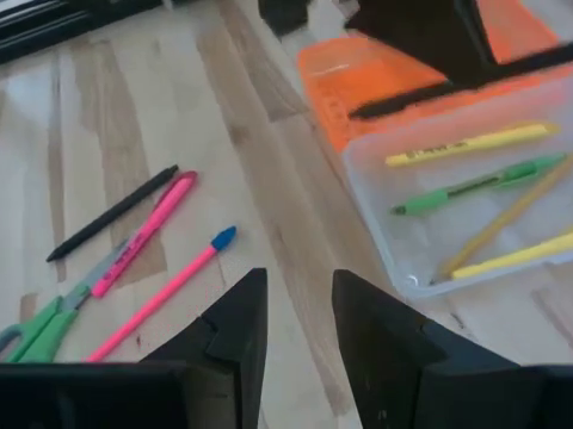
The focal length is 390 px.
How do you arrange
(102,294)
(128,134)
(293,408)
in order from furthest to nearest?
(128,134) > (102,294) > (293,408)

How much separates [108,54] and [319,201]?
0.36 metres

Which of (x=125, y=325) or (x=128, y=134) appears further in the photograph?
(x=128, y=134)

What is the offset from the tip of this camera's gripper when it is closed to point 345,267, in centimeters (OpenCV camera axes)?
(4.1, 2.1, 19.2)

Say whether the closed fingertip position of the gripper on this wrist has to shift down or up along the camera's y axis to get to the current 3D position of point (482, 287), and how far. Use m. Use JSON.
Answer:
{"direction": "down", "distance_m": 0.032}

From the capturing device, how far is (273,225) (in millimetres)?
328

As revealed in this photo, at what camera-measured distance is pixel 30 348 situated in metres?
0.29

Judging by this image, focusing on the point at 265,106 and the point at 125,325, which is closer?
the point at 125,325

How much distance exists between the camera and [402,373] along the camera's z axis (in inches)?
2.60

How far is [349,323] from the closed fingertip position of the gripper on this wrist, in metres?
0.02

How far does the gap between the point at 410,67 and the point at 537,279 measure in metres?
0.23

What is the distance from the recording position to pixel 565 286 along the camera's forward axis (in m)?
0.27

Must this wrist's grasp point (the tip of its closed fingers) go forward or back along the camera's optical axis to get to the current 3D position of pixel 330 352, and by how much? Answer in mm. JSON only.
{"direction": "forward", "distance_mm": 162}

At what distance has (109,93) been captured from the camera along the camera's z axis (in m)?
0.45

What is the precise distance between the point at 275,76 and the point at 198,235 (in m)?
0.20

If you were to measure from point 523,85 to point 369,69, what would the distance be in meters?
0.14

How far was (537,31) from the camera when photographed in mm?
364

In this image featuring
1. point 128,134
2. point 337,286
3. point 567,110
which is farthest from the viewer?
point 128,134

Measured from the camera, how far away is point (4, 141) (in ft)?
1.42

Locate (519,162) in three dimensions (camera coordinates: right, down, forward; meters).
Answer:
(0.188, -0.042, 0.323)

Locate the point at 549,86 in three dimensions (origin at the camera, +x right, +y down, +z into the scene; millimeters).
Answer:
(209, -102, 320)

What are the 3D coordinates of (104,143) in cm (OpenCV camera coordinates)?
(-19.6, -7.6, 40.6)

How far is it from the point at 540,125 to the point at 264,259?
25.1cm

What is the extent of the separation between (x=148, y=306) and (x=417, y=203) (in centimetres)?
22.7

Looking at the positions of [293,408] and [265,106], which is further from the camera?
[265,106]

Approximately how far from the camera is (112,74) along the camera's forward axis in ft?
1.53

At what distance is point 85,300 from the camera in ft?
1.03
